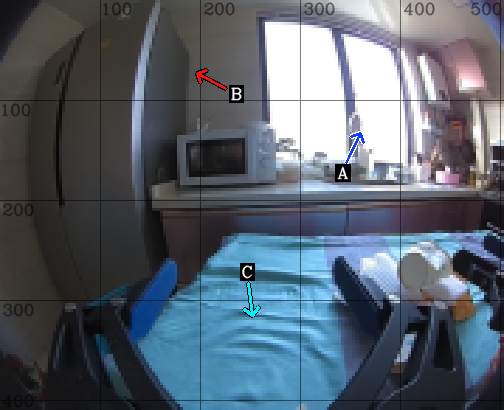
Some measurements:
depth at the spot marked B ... 1.067 m
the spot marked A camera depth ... 0.940 m
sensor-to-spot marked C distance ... 0.231 m
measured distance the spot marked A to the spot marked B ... 1.122 m
